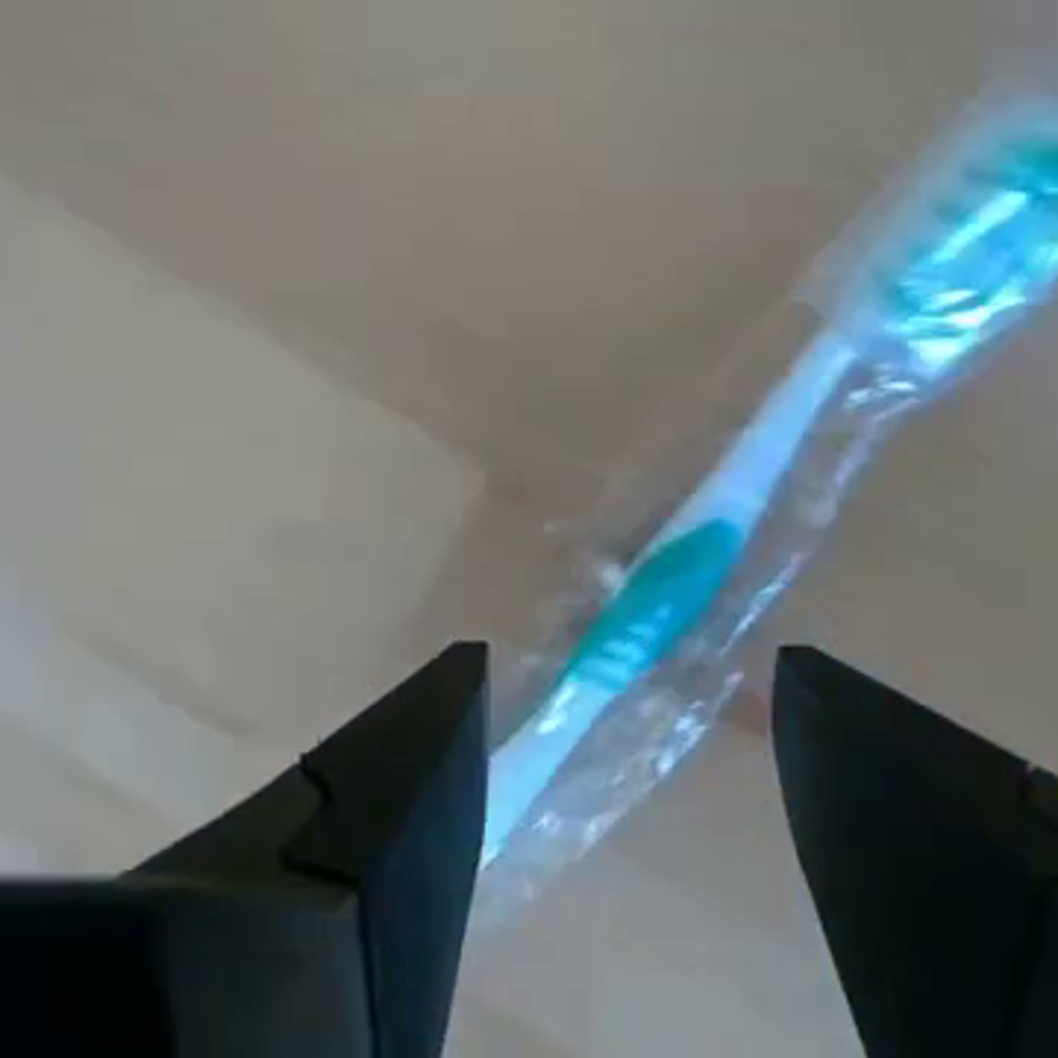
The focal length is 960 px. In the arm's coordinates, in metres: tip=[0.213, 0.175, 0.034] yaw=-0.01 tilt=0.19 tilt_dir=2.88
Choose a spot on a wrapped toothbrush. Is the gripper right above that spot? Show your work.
Wrapped toothbrush: at (794, 442)
Where the gripper would land: (669, 557)
Offset right in the image ≈ 0.018 m
Offset up in the image ≈ 0.019 m
Image right, in the arm's axes = (cos(yaw), sin(yaw)) = (cos(-0.01), sin(-0.01)) = (1.000, -0.010)
Image up, in the arm's axes = (-sin(yaw), cos(yaw)) = (0.010, 1.000)
Move = offset right × image right + offset up × image up = 0.018 × (1.000, -0.010) + 0.019 × (0.010, 1.000) = (0.018, 0.019) m
Target = tip + move = (0.213, 0.175) + (0.018, 0.019) = (0.231, 0.194) m
Distance to move = √(0.018² + 0.019²) = 0.026 m
Lined up (within 0.02 m)? 0.026 ≥ 0.02, so no
